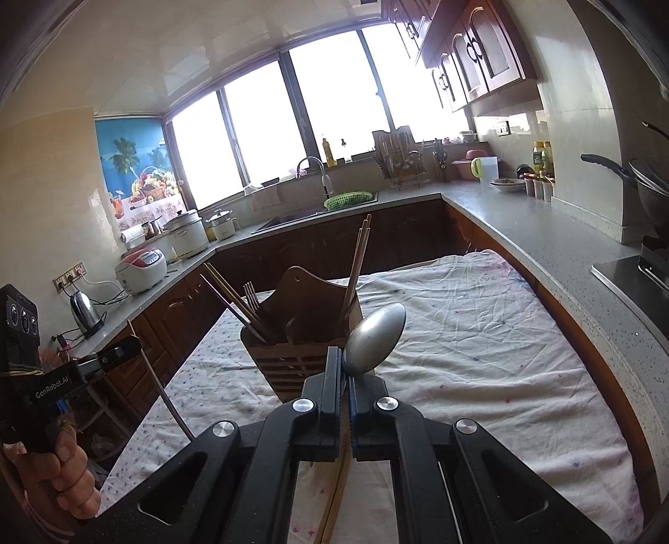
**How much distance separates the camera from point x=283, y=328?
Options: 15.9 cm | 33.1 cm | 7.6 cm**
33.1 cm

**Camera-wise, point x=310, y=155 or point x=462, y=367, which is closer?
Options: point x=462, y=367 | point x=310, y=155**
point x=462, y=367

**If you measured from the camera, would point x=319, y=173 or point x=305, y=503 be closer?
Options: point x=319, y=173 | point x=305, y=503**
point x=305, y=503

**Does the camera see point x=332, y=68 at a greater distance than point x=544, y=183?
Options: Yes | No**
Yes

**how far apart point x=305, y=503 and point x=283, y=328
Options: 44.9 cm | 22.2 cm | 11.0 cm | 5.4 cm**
22.2 cm

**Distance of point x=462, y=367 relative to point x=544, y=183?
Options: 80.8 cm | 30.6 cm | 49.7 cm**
80.8 cm

